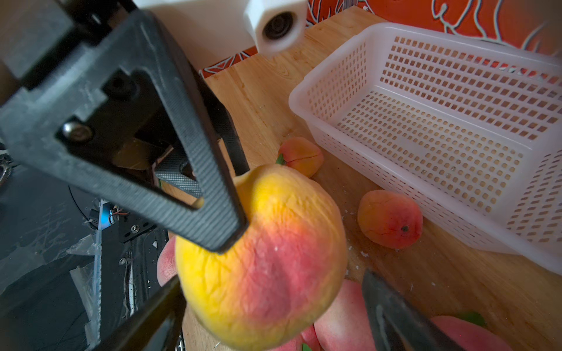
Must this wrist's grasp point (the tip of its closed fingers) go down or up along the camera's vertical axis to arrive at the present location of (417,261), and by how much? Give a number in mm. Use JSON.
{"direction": "down", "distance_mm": 61}

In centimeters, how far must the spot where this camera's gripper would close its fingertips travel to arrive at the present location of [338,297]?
13.9

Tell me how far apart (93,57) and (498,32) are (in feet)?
2.136

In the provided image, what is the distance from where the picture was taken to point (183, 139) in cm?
6.8

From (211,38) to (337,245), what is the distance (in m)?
0.100

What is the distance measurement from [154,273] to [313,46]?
2.068ft

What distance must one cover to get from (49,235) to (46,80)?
1.698 ft

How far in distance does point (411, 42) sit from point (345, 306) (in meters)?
0.409

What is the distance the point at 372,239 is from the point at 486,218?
0.109m

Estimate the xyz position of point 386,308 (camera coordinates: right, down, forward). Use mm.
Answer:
(42, 49, 75)

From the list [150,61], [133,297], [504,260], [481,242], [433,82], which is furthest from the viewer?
[433,82]

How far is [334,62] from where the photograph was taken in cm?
34.1

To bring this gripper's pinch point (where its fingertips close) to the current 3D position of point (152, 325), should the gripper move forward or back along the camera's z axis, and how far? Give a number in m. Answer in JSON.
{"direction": "back", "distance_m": 0.026}

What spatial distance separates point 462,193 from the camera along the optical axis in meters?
0.290

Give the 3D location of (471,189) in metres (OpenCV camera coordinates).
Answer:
(0.290, 0.025, 0.290)

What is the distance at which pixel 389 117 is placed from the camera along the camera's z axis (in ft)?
1.248

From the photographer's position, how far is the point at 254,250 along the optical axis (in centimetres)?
7.2

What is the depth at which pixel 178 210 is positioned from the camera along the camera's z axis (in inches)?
2.76

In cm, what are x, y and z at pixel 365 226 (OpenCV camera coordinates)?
(11.6, 6.5, 25.1)

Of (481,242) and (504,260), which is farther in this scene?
(504,260)

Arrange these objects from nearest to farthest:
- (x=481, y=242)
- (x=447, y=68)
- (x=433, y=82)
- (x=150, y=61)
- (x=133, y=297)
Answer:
(x=150, y=61), (x=481, y=242), (x=133, y=297), (x=447, y=68), (x=433, y=82)

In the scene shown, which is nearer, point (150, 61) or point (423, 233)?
point (150, 61)

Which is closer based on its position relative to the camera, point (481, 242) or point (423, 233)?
point (481, 242)

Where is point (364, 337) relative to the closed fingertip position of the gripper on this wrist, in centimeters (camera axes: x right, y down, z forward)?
(7.9, 8.8, 8.0)

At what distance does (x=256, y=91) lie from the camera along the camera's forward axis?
0.509 meters

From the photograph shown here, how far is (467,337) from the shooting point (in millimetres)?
175

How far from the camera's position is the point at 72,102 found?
0.065 meters
